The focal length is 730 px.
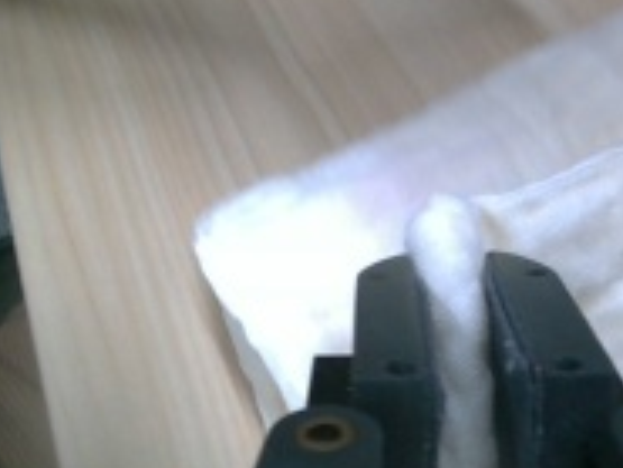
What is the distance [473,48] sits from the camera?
0.625 feet

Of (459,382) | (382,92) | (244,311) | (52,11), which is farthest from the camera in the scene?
(52,11)

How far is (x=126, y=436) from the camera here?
154 millimetres

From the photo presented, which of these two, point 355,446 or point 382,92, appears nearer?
point 355,446

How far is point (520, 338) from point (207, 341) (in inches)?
3.64

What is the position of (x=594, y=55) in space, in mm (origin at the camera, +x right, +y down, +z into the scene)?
(70, -44, 178)

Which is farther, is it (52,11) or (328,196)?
(52,11)

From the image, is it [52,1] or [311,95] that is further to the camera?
[52,1]

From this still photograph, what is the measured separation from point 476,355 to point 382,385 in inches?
0.89

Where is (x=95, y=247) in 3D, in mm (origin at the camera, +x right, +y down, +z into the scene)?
(-52, 4, 184)

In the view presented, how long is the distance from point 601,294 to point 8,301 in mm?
320

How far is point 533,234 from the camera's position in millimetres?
136

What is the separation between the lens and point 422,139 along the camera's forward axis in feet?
0.579

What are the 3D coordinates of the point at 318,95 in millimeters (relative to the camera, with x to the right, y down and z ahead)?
(2, -36, 195)

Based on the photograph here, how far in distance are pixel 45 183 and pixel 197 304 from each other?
0.062 metres

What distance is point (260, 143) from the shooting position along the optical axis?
19.0 centimetres

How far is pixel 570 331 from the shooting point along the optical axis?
82mm

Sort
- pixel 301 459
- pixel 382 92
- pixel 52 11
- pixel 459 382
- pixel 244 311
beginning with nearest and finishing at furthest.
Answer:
pixel 301 459, pixel 459 382, pixel 244 311, pixel 382 92, pixel 52 11

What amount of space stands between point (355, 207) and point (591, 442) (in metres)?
0.102

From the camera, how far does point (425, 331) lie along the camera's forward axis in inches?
3.49

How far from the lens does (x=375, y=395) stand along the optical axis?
0.253 ft

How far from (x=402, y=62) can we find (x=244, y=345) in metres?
0.088

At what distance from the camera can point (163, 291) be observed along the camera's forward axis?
17.2 centimetres
